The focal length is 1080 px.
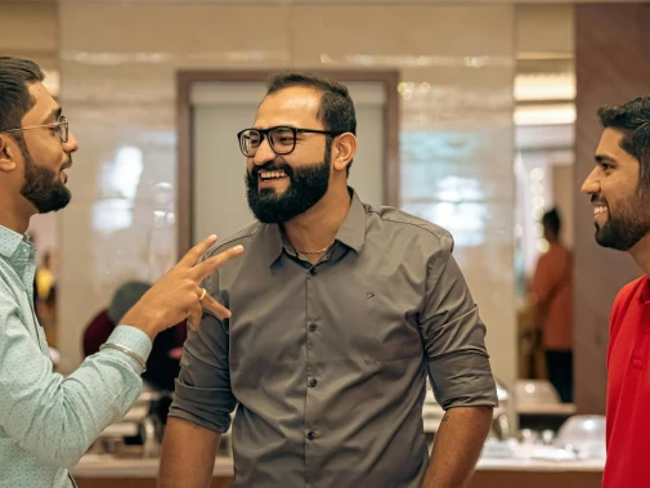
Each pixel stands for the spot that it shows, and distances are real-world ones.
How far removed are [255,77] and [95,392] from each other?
186 inches

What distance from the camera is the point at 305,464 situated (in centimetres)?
206

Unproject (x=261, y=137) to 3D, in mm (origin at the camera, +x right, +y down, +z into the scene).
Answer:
(-124, -211, 2144)

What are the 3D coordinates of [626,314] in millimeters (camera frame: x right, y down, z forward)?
(575, 135, 2063)

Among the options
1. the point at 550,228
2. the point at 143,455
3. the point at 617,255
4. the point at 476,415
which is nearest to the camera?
the point at 476,415

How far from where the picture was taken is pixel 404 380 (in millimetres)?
2096

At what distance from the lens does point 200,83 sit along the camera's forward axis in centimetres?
628

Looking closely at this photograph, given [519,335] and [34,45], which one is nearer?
[34,45]

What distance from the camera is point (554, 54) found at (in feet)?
20.6

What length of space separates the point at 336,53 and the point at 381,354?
436 cm

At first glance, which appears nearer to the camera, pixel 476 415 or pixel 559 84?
pixel 476 415

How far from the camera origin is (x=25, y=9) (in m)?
6.20

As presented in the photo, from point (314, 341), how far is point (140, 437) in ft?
7.10

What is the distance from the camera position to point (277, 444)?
2.07 metres

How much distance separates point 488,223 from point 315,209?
4.26 metres

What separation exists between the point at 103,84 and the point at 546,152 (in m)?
2.60

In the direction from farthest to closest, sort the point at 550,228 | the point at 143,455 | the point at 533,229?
the point at 533,229 → the point at 550,228 → the point at 143,455

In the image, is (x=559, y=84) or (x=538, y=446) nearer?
(x=538, y=446)

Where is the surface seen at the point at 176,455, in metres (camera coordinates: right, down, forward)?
(-0.30, 0.42, 2.16)

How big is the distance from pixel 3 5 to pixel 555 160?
333 cm

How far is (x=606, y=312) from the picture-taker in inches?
244

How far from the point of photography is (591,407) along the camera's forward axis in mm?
6214

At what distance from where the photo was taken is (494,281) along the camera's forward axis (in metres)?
6.32
